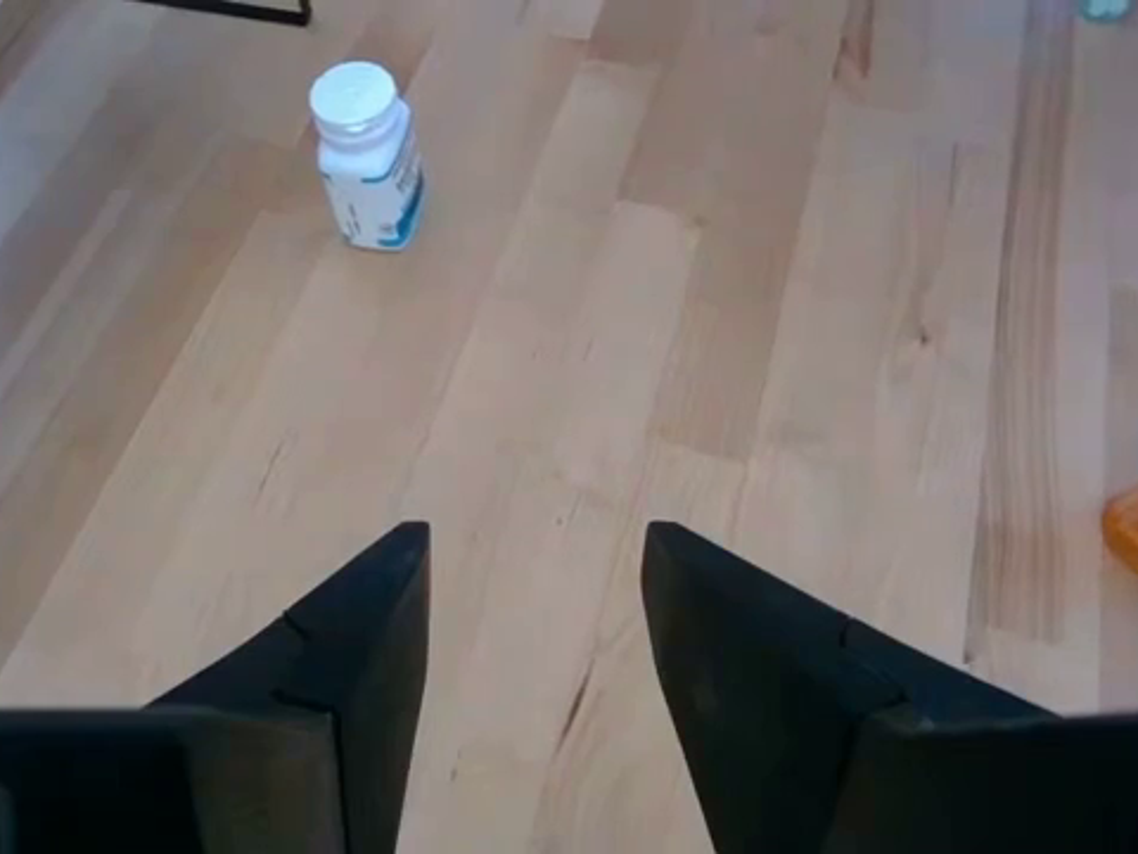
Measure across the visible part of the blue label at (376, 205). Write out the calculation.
Physical span ~ 4.9 cm
Edge pixels: (339, 226), (422, 180)
Span in the image = sqrt((422 - 339)**2 + (226 - 180)**2) = 95 px
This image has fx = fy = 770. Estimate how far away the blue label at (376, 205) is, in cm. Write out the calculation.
Depth = focal length * physical span / span in the image = 770 * 4.9 / 95 = 39.7 cm
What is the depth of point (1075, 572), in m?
0.306
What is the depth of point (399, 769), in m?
0.088
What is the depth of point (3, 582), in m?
0.353
